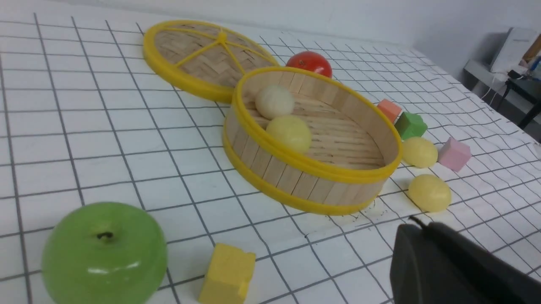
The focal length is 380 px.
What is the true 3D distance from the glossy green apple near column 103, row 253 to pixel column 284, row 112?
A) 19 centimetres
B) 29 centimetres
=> B
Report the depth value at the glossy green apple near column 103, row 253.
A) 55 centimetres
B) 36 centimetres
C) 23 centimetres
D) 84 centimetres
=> C
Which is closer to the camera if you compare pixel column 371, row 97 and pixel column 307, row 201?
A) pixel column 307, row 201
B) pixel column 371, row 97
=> A
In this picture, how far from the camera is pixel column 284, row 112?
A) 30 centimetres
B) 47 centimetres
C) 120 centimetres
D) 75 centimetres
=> B
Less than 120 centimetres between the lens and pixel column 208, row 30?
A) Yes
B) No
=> A
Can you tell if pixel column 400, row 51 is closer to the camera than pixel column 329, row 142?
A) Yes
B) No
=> B
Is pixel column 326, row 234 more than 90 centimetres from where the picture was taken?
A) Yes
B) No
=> B
